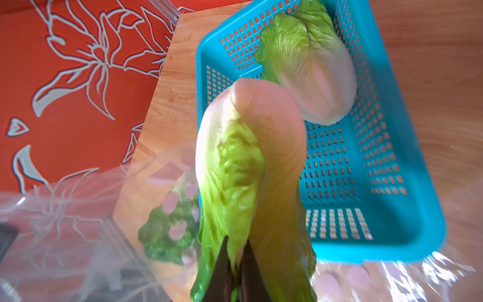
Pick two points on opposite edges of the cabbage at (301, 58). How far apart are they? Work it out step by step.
Physical size ≈ 17.6 cm
Opposite edges: (278, 13), (335, 122)
Apparent size = √((335 - 278)² + (122 - 13)²) = 123 px
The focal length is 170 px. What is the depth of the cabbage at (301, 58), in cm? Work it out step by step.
Depth = focal length · physical size / apparent size = 170 · 17.6 / 123 = 24.3 cm
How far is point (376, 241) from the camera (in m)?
0.159
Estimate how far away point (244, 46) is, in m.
0.336
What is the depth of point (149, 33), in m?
0.575
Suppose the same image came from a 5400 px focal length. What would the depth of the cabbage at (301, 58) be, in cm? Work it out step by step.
Depth = focal length · physical size / apparent size = 5400 · 17.6 / 123 = 772.7 cm
